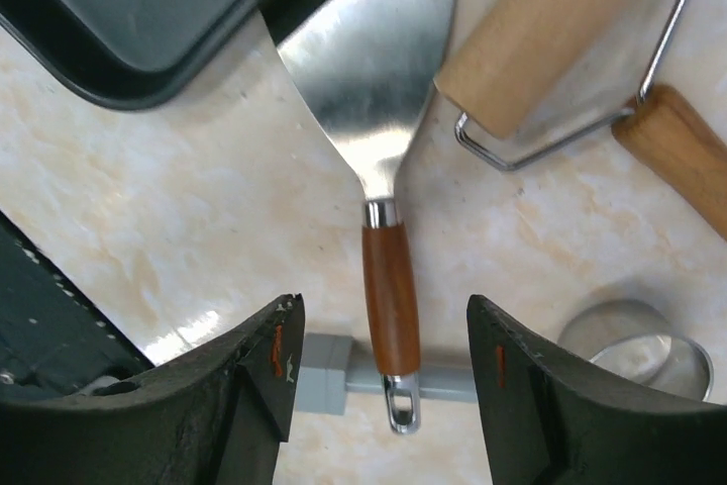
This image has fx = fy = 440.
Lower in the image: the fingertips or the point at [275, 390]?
the point at [275, 390]
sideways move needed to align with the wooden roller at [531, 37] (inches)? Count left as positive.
-2.2
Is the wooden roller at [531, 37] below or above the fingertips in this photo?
above
